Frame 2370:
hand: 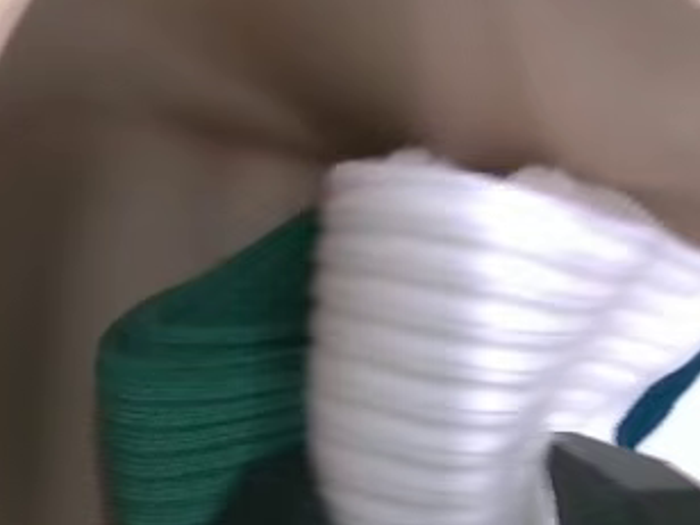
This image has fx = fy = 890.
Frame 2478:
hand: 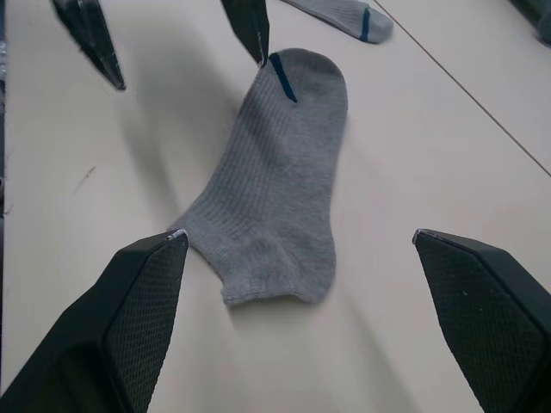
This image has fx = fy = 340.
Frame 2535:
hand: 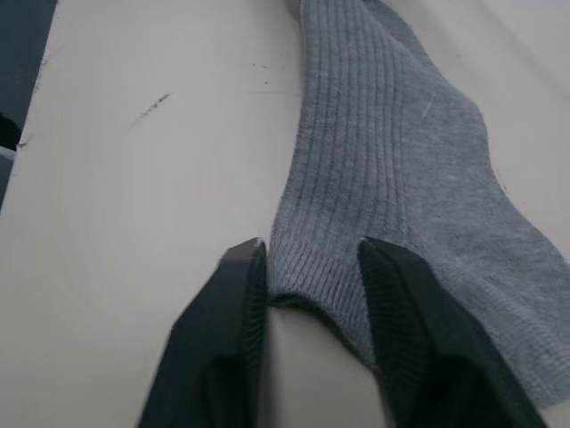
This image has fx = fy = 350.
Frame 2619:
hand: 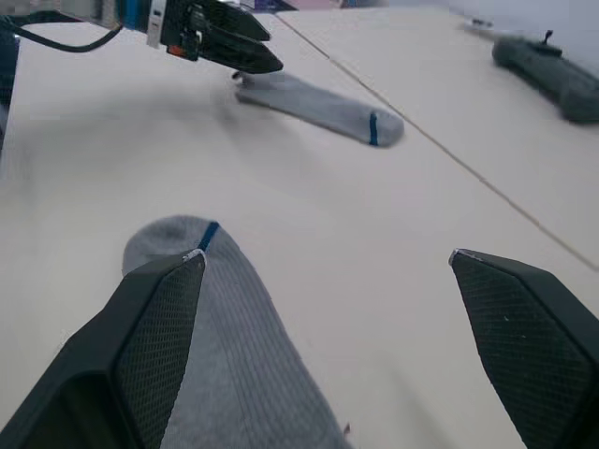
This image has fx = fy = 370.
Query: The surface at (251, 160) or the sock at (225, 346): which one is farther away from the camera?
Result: the surface at (251, 160)
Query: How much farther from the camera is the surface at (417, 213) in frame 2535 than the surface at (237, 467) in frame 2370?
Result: 23 mm
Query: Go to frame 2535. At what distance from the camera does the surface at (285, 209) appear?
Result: 103 mm
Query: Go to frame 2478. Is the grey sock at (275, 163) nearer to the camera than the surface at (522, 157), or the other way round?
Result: the grey sock at (275, 163)
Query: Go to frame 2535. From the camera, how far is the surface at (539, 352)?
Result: 87 mm
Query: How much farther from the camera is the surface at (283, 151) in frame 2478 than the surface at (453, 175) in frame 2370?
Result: 152 mm
